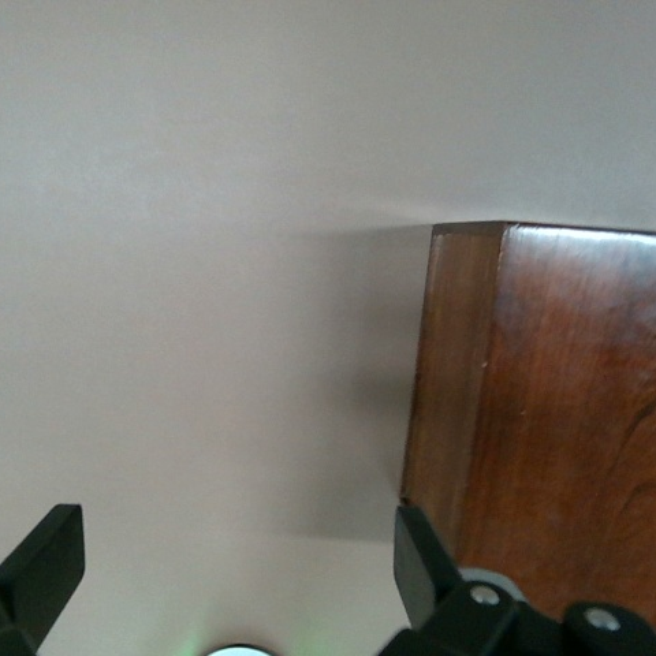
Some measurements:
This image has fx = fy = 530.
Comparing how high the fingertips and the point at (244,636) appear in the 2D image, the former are higher.
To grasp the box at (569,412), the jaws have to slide right.
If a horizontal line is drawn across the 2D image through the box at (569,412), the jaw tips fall below it.
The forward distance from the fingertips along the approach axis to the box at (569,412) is 260 millimeters.
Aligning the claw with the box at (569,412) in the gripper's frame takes 250 millimeters to the right and 24 millimeters down.
